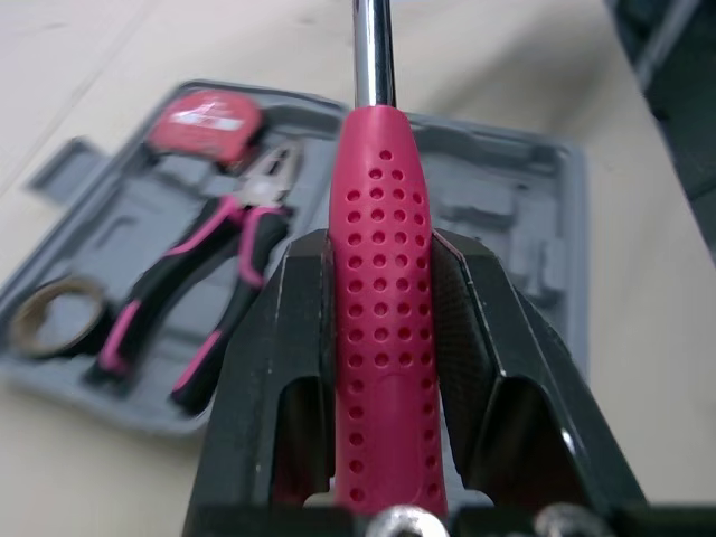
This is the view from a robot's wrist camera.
**Question:** Does pixel column 375, row 134 sit beyond the 20cm mark from the camera?
[1] Yes
[2] No
**Answer:** 2

**Question:** Does the dotted handle at column 386, row 291 sit beyond the 15cm mark from the camera?
[1] Yes
[2] No
**Answer:** 2

**Question:** Does pixel column 493, row 433 sit beyond the 3cm mark from the camera?
[1] No
[2] Yes
**Answer:** 2

**Question:** Does pixel column 47, row 328 sit beyond the 40cm mark from the camera?
[1] Yes
[2] No
**Answer:** 2

